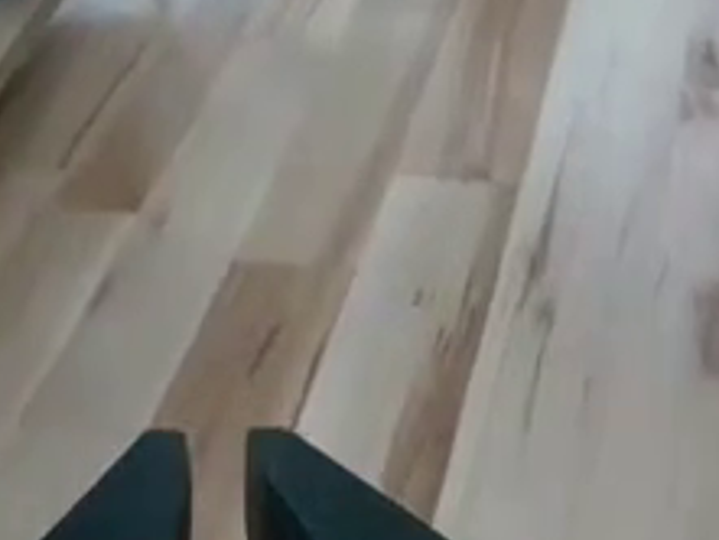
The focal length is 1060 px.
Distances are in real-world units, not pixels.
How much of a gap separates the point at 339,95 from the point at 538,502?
0.199 meters

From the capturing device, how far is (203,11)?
0.490 m

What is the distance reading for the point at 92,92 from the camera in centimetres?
45.3

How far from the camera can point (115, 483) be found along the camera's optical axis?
87 mm

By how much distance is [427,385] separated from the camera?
0.317 metres

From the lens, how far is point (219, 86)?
443 millimetres

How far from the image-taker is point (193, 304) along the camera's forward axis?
0.353 m

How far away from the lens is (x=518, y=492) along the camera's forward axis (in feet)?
0.948

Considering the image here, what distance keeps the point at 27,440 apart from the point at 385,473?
0.365 feet

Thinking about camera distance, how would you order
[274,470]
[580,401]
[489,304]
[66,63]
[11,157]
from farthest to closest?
[66,63] → [11,157] → [489,304] → [580,401] → [274,470]

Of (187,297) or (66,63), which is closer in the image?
(187,297)

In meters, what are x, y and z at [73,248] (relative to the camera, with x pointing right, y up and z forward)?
(-0.106, 0.008, 0.379)

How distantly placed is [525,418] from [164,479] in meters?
0.226

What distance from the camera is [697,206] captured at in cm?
36.0

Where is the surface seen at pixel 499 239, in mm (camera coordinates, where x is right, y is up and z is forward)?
(43, 10, 359)

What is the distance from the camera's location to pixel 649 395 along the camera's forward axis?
12.10 inches

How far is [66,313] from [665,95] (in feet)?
0.732

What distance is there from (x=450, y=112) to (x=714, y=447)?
0.544 ft

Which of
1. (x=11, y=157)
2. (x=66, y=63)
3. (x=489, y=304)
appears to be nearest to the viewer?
(x=489, y=304)

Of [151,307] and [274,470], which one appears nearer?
[274,470]

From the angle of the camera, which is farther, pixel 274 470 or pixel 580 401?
pixel 580 401

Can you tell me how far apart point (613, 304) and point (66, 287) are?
179 millimetres

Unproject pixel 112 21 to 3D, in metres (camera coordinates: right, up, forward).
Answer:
(-0.118, 0.119, 0.494)
